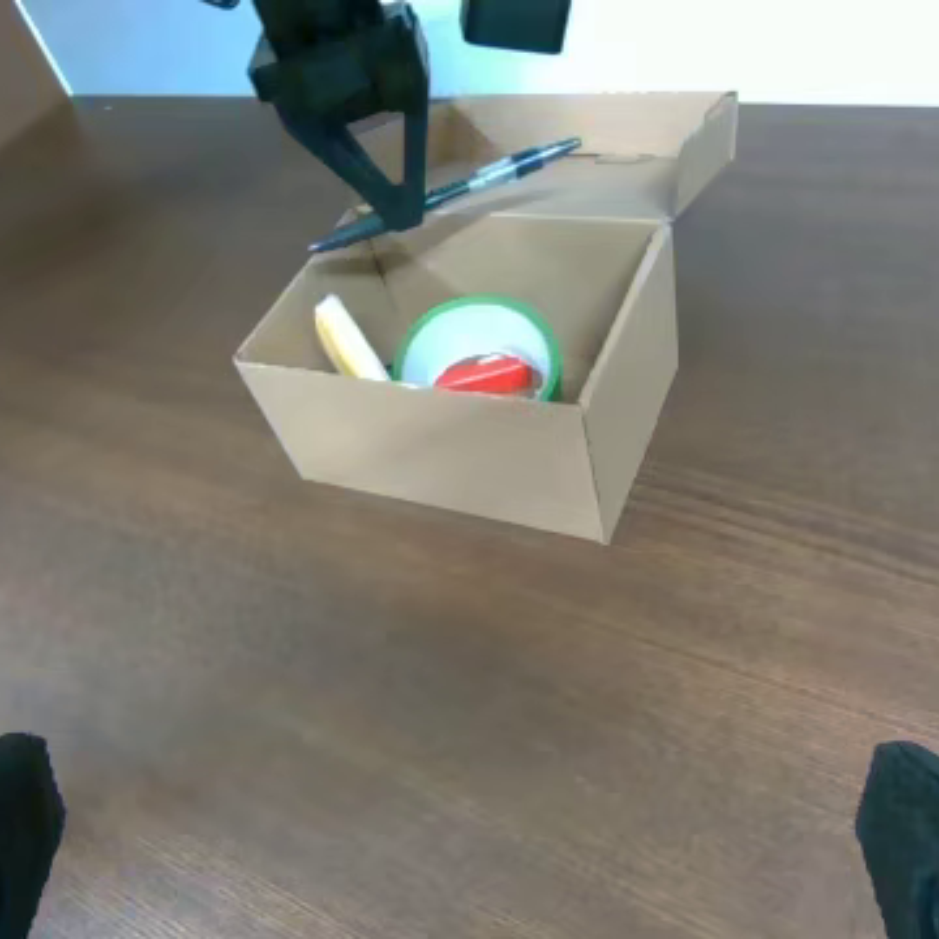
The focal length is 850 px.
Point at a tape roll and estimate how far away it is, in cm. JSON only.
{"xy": [483, 324], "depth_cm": 47.0}
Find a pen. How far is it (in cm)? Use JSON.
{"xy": [525, 160], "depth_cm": 51.3}
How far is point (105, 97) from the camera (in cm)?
102.4
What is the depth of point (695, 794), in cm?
34.0
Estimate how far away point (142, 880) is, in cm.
37.0
